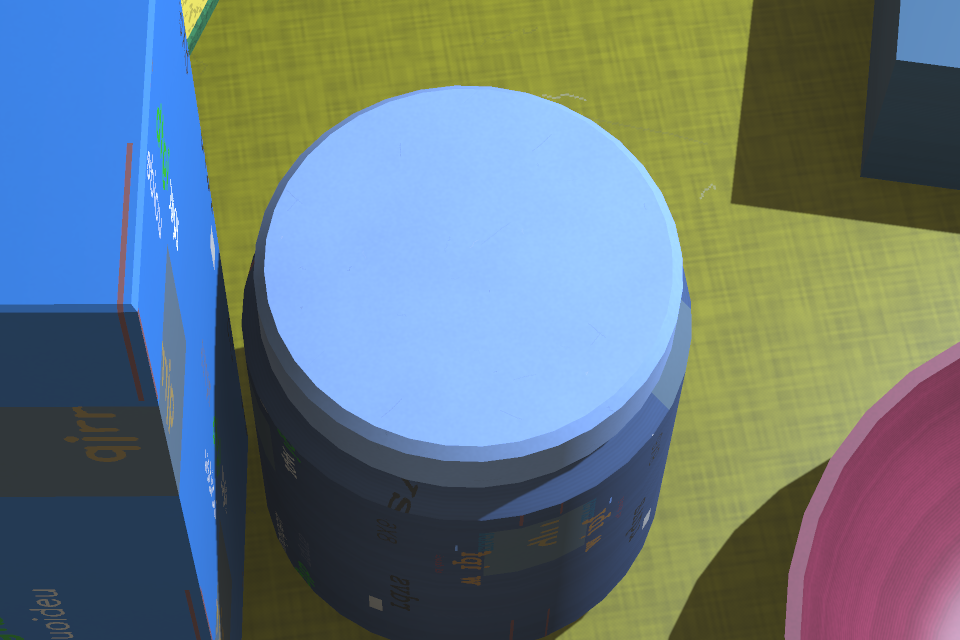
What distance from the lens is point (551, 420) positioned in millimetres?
417

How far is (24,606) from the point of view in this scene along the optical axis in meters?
0.409

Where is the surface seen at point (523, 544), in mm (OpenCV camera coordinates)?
(8, 41, 443)

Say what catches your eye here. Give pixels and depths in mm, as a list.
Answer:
- jar [465,363]: 422 mm

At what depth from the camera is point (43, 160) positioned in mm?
325

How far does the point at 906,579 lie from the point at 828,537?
2.7 cm

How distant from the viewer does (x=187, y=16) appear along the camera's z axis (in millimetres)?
550

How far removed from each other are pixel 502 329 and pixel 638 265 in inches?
1.09

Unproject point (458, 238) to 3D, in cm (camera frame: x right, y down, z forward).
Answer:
(-0.4, -1.5, 43.3)

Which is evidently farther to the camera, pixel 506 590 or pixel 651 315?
pixel 506 590

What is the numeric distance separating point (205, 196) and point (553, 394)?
2.72 inches

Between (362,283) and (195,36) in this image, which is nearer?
(362,283)

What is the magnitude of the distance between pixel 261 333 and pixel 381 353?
0.026 metres

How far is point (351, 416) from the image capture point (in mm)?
417

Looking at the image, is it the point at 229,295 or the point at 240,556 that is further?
the point at 229,295

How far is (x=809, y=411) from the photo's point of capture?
1.718 feet

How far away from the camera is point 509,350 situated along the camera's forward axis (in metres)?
0.423

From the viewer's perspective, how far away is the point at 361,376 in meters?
0.420
